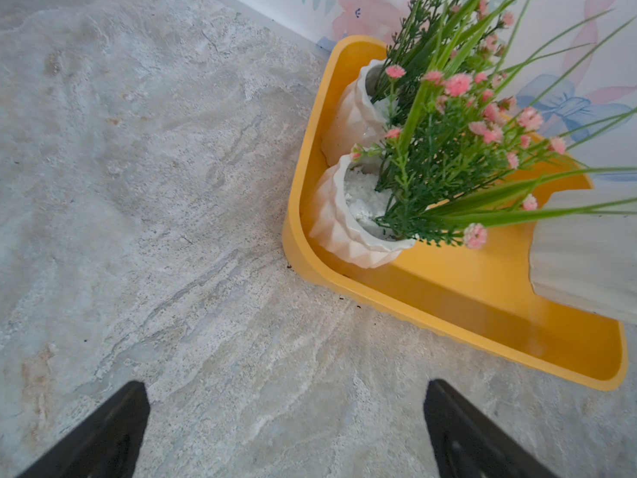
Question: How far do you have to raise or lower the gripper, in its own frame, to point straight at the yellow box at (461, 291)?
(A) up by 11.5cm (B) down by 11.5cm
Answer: B

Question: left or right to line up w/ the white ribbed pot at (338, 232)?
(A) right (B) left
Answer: A

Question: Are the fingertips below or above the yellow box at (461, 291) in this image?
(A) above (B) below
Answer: B

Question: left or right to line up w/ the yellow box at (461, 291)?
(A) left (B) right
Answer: B

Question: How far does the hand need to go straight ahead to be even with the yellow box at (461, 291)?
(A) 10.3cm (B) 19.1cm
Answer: B

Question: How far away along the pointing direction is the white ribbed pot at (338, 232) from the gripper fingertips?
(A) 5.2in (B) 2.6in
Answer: A

